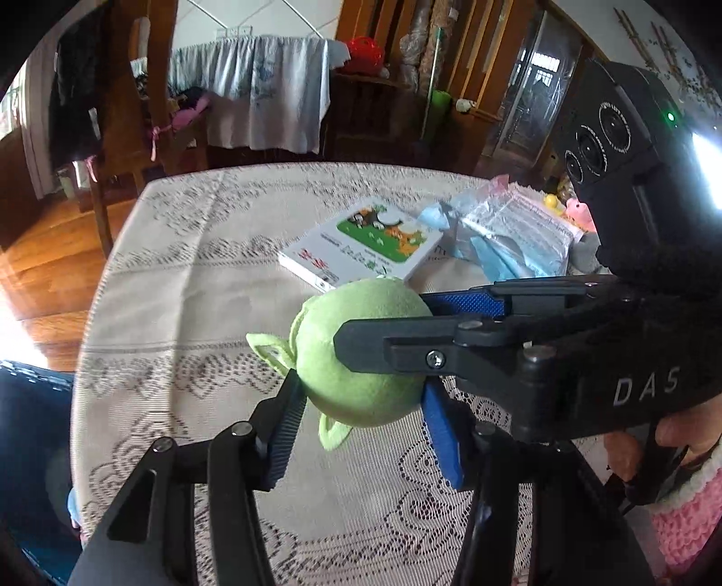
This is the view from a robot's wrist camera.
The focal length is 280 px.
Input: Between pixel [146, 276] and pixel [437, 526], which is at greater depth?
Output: Pixel [146, 276].
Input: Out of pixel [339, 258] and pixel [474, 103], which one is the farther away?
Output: Pixel [474, 103].
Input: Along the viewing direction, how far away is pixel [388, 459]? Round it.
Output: Approx. 6 in.
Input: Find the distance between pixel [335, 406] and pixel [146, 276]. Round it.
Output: Approx. 9 in.
